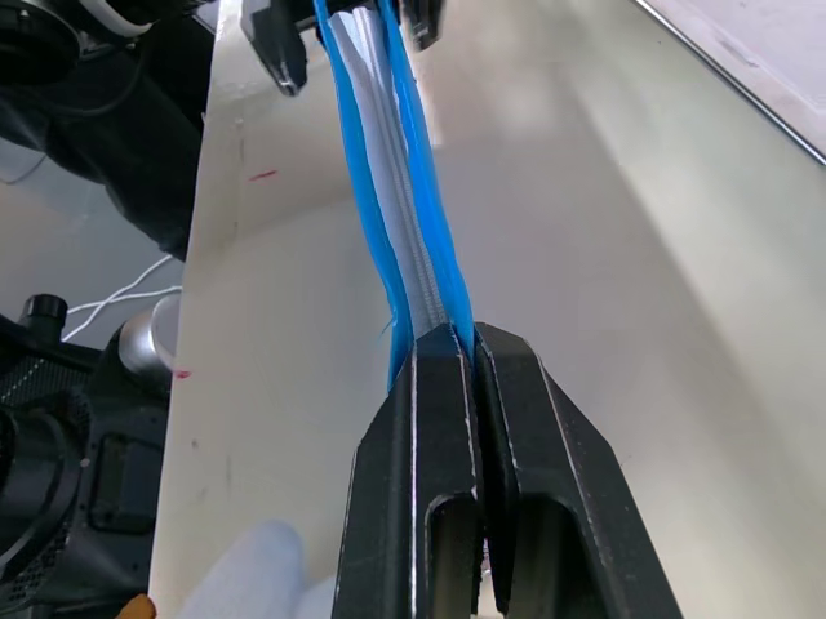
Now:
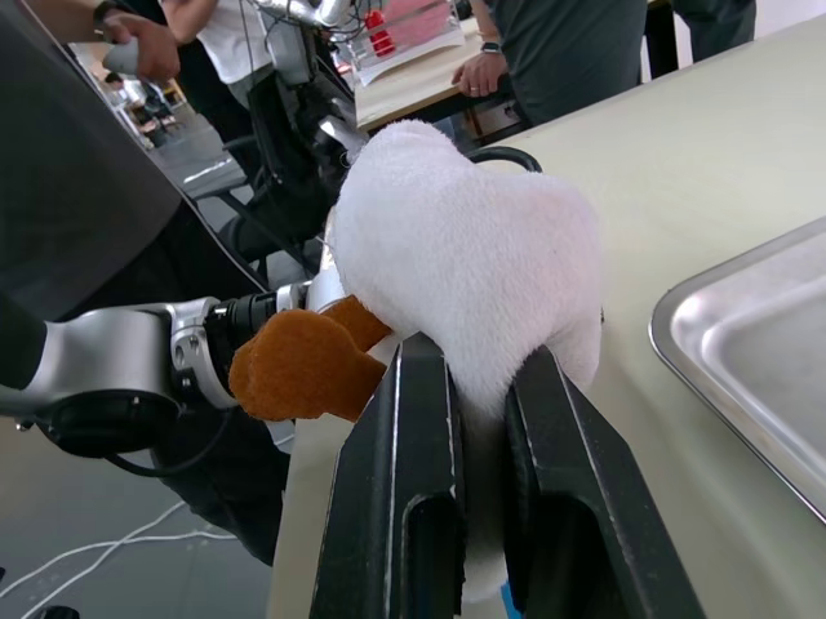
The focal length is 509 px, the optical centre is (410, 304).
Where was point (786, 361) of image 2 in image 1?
out of view
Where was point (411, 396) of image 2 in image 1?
on the gripper
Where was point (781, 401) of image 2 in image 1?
out of view
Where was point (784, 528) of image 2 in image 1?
[623, 40]
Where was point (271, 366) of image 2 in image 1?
moved
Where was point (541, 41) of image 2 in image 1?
out of view
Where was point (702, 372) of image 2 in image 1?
out of view
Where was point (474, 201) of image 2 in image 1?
out of view
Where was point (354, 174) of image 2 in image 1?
out of view
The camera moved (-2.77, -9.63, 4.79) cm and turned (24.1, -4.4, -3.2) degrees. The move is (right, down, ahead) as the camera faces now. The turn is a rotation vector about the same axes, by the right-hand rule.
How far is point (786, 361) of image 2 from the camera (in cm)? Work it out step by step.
Match in image 1: out of view, so can't triangulate
Depth by eye ≈ 23.8 cm
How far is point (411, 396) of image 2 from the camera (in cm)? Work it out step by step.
Match in image 1: it moves with the camera, so can't triangulate
Depth by eye ≈ 6.6 cm
